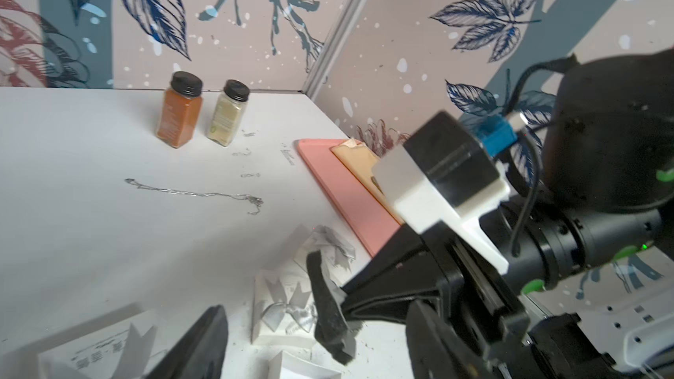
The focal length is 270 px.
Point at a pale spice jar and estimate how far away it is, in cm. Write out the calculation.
Position in the image: (232, 100)
Edges: (218, 143), (239, 81)
Size in pixels = sqrt((239 - 218)^2 + (143 - 81)^2) = 65 px
True size: about 11.0 cm
Depth = focal length * true size / size in pixels = 270 * 11.0 / 65 = 45.7 cm
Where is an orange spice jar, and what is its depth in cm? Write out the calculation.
Position in the image: (182, 100)
Edges: (171, 146), (189, 73)
Size in pixels = sqrt((189 - 171)^2 + (146 - 73)^2) = 75 px
True size: about 11.2 cm
Depth = focal length * true size / size in pixels = 270 * 11.2 / 75 = 40.3 cm
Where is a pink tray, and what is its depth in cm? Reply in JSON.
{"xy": [361, 216], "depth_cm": 54.9}
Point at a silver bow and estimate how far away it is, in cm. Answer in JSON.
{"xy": [303, 315], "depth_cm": 31.5}
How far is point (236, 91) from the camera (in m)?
0.440
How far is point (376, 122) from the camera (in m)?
0.821
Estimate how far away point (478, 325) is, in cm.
15.5
